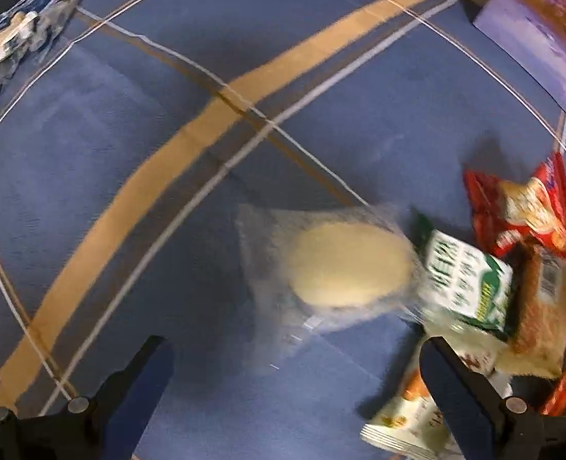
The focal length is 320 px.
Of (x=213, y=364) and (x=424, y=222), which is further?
(x=424, y=222)

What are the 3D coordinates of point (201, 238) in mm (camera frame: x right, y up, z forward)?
(-45, -4, 170)

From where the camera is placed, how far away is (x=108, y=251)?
0.165 metres

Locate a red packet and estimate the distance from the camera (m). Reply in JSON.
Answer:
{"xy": [523, 208], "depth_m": 0.143}

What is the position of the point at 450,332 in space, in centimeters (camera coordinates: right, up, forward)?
(9.3, -5.6, 14.9)

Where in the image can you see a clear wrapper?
[347,267]

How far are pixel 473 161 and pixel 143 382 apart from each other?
24.0 centimetres

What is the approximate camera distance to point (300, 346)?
157 mm

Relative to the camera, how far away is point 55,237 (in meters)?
0.165

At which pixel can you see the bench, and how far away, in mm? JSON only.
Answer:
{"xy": [133, 147], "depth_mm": 184}

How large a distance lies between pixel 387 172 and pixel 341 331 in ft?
0.335

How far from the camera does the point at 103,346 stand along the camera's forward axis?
149 mm

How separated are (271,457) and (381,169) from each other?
18.4 cm

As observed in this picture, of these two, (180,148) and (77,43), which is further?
(77,43)

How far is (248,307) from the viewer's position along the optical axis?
162mm

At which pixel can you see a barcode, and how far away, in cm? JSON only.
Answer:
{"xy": [549, 276], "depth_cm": 14.7}

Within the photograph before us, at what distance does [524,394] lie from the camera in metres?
0.151

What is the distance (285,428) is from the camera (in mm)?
144

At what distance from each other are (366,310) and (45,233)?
0.201 m

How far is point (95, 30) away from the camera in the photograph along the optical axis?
221 mm

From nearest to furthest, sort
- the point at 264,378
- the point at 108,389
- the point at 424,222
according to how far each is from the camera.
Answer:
the point at 108,389, the point at 264,378, the point at 424,222
